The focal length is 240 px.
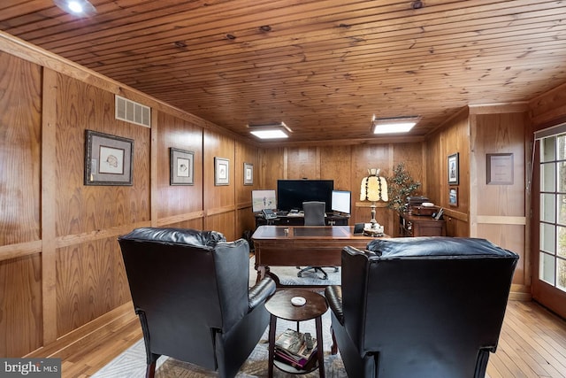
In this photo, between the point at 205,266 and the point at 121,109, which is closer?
the point at 205,266

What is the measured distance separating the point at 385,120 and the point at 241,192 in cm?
330

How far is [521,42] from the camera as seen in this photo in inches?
72.5

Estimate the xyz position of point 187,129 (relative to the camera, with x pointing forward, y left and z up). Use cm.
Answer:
(374, 147, 91)

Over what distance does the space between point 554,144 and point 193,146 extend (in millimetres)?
4723

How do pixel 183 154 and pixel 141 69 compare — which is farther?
pixel 183 154

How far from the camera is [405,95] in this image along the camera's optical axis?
2.98 m

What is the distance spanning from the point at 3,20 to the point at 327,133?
461 cm

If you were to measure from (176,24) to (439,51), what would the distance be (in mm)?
2019

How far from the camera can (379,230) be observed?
3.03 m

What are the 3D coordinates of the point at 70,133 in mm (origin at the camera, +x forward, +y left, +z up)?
(2172, 1890, 495)

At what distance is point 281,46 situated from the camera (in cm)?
191

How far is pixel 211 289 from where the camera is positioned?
4.78 ft

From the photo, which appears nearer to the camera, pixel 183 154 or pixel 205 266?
pixel 205 266

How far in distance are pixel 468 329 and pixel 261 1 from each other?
2202 mm

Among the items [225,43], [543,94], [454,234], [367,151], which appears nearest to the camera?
[225,43]

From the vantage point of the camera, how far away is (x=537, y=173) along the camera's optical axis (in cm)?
306

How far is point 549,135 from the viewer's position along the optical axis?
2.82 metres

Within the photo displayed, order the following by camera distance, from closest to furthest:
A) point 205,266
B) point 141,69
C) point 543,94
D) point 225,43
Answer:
point 205,266 < point 225,43 < point 141,69 < point 543,94

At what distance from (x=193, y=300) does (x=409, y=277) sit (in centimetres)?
126

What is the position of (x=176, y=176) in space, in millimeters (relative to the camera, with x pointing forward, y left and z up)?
(3463, 1510, 175)

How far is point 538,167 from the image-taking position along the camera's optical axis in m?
3.05

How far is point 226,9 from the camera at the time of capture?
152 cm
